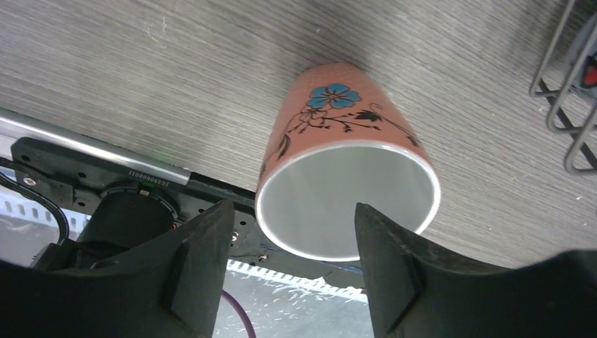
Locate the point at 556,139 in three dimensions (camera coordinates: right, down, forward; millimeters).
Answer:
(201, -24, 234)

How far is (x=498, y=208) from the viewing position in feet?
0.951

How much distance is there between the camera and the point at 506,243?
32.9 centimetres

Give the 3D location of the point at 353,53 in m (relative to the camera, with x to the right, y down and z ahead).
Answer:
(0.035, -0.073, 0.190)

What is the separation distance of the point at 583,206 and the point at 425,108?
0.688 ft

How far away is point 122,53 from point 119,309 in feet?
0.610

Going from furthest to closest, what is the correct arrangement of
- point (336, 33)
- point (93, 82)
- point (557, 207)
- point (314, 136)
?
1. point (557, 207)
2. point (93, 82)
3. point (336, 33)
4. point (314, 136)

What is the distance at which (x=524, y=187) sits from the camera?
270 mm

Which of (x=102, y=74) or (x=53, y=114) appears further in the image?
(x=53, y=114)

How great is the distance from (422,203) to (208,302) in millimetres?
98

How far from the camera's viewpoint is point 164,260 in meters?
0.075

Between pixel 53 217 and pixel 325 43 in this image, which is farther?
pixel 53 217

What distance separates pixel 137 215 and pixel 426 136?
23.5cm

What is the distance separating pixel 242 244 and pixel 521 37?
0.941 ft

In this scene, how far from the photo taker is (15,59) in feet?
0.636

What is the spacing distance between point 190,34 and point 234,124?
67 mm

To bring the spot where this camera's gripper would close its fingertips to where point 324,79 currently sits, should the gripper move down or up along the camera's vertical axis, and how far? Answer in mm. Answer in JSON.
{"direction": "up", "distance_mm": 66}

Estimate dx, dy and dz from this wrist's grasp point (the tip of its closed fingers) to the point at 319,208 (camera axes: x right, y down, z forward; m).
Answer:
(0.015, 0.003, 0.017)

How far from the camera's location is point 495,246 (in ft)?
1.090

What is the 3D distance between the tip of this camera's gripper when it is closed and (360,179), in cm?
4.6

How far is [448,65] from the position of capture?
195mm

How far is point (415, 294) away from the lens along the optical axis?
0.070 m

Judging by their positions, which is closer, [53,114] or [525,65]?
[525,65]

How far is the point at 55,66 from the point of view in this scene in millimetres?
197

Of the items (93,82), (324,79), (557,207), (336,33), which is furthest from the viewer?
(557,207)

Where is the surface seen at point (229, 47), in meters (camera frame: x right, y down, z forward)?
(-0.043, -0.076, 0.188)

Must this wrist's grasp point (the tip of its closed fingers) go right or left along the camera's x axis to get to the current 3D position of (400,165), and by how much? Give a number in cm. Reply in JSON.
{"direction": "right", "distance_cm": 5.2}
